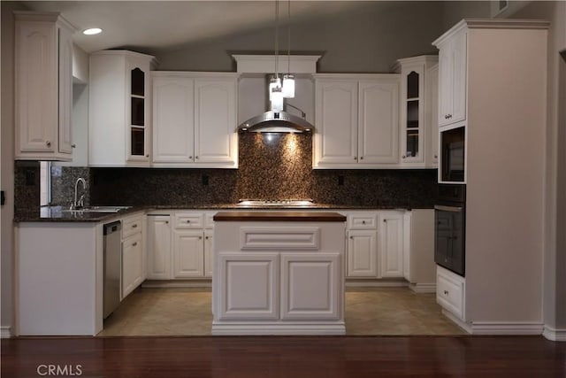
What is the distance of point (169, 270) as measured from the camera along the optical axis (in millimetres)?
5461

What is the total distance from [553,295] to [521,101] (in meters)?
1.48

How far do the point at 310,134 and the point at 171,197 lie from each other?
185 cm

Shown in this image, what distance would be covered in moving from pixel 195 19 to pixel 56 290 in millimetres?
2996

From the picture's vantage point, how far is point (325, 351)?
11.1ft

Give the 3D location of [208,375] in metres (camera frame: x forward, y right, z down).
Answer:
(2.97, -0.45, 1.11)

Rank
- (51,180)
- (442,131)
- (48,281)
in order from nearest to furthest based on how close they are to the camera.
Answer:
(48,281) < (442,131) < (51,180)

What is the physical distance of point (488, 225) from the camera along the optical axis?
3826mm

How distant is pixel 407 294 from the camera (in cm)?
525

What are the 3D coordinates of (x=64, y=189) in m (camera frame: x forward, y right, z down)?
(5.18, -2.28, 0.01)

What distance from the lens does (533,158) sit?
3.82 m

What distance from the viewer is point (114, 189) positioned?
19.5 feet

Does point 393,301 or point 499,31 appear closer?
point 499,31

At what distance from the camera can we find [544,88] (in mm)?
3799

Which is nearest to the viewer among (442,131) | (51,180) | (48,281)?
(48,281)

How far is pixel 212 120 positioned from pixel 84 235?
2417 millimetres

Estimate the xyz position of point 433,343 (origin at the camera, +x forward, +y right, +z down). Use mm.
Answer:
(3615, 1094, 1117)

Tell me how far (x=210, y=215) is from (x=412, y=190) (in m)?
2.46

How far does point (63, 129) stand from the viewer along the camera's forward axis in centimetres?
387

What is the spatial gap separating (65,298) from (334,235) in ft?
6.70

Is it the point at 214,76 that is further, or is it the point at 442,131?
the point at 214,76

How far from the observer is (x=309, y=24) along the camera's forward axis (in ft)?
19.6

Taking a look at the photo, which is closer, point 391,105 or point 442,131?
point 442,131
